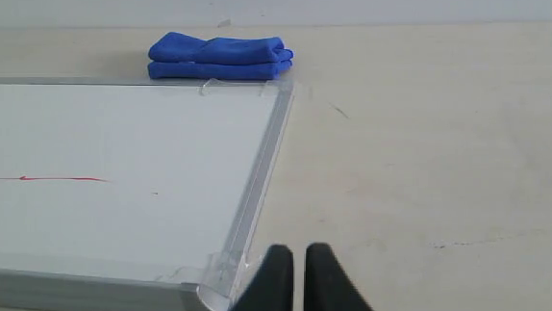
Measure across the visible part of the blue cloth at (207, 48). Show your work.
True span ~ 16.6 cm
Edges: (152, 46), (293, 52)
Apparent span = sqrt((293 - 152)**2 + (52 - 46)**2) = 141 px
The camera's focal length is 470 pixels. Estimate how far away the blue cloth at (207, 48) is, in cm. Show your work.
Depth = focal length * true span / apparent span = 470 * 16.6 / 141 = 55.3 cm
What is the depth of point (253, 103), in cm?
50.9
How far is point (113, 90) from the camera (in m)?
0.554
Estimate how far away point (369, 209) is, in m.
0.371
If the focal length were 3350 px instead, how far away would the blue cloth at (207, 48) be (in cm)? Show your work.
Depth = focal length * true span / apparent span = 3350 * 16.6 / 141 = 394.4 cm
